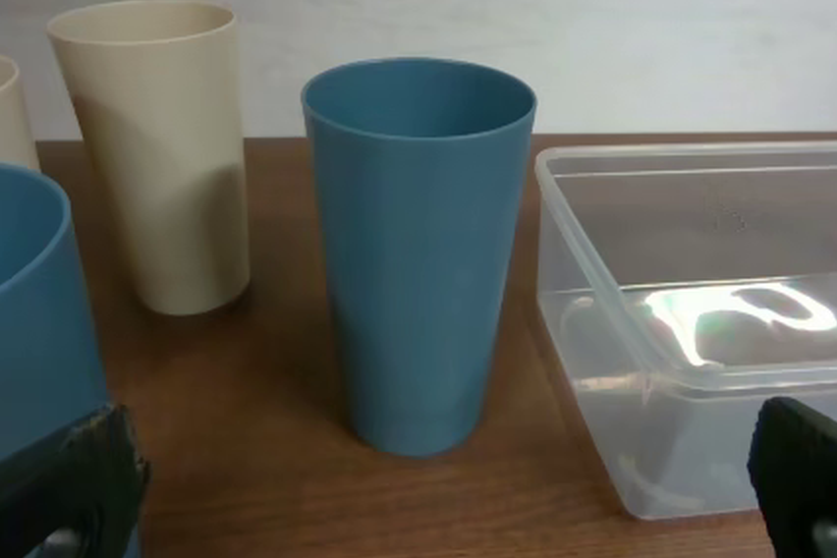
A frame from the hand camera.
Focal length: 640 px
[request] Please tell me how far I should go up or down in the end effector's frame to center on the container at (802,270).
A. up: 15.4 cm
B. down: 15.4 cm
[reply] B
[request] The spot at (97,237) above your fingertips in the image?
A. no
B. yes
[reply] B
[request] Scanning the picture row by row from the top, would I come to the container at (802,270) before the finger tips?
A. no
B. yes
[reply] B
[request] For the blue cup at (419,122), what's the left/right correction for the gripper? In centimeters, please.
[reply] left: 1.5 cm
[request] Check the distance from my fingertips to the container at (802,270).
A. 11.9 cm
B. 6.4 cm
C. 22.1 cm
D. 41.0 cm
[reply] D
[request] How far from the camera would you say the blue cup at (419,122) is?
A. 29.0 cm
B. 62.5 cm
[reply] A
